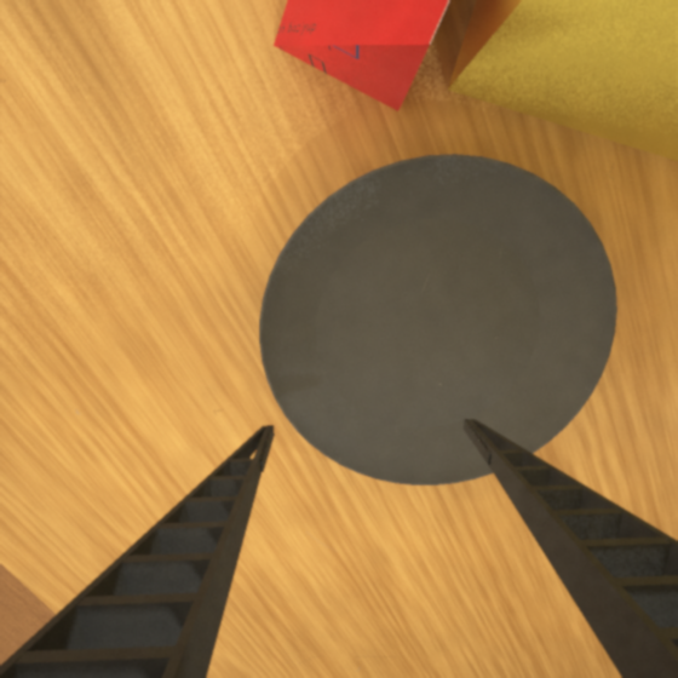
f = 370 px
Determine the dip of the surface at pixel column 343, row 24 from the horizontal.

approx. 52 deg

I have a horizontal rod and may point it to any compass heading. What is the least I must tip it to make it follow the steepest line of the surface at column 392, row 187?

approx. 37 deg

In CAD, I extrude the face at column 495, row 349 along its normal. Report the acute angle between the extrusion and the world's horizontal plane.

approx. 90 deg

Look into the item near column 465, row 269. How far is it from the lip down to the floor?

approx. 0.015 m

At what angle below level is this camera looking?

approx. 69 deg

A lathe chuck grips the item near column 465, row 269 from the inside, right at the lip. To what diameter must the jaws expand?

approx. 0.138 m

